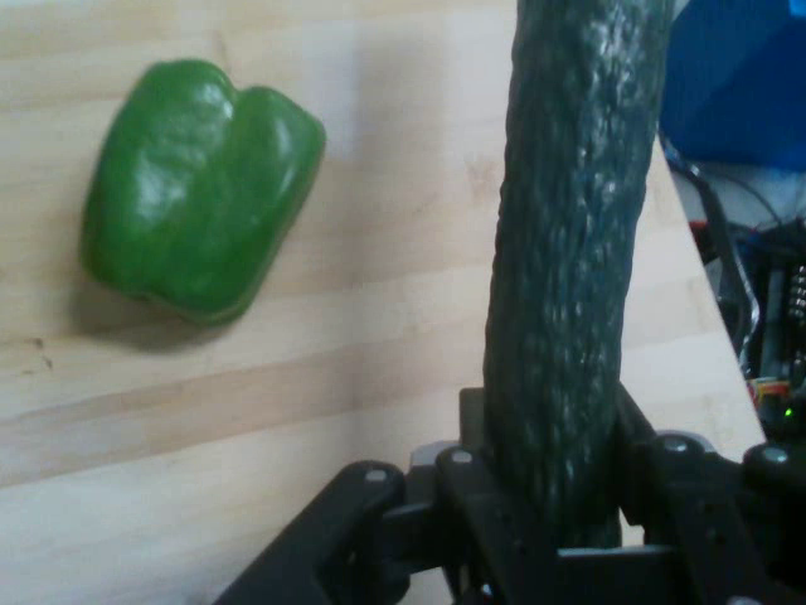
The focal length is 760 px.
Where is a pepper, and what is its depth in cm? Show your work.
Pixel: (205, 173)
Opposite edges: (152, 299), (238, 90)
Size in pixels = √((238 - 152)² + (299 - 90)²) = 226 px
Real size ≈ 7.7 cm
Depth = focal length × real size / size in pixels = 760 × 7.7 / 226 = 25.9 cm
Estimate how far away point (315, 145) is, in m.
0.268
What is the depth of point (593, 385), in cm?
15.1
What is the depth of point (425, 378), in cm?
30.0
